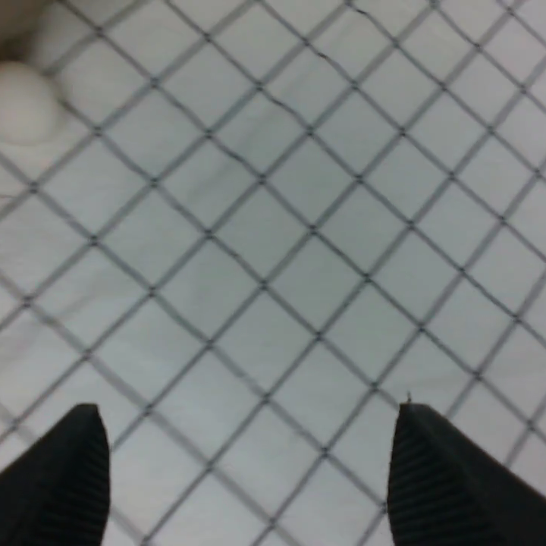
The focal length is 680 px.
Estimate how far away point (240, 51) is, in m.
0.41
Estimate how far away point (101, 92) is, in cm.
37.6
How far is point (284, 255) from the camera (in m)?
0.38
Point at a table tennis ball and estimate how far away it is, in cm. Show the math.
Pixel: (14, 95)
Endpoints: (3, 62), (31, 144)
Span in pixels = sqrt((31 - 3)^2 + (144 - 62)^2) = 87 px
Actual span: about 4.2 cm
Distance = focal length * actual span / span in pixels = 680 * 4.2 / 87 = 32.8 cm
